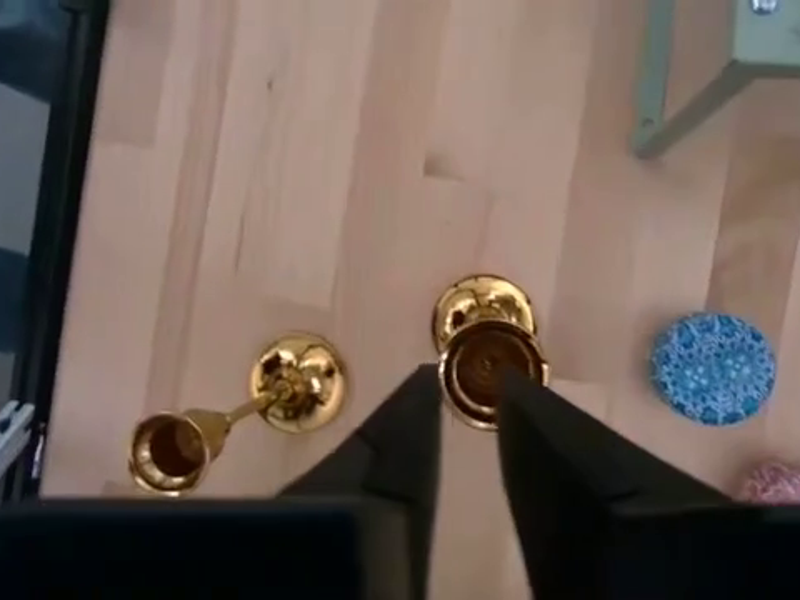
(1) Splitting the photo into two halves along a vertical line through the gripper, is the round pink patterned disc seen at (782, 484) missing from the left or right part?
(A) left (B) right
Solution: (A)
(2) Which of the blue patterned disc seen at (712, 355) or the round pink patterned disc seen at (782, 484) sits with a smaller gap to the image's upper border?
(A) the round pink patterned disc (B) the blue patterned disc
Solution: (B)
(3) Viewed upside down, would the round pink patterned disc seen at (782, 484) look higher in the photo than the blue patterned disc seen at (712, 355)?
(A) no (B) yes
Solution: (B)
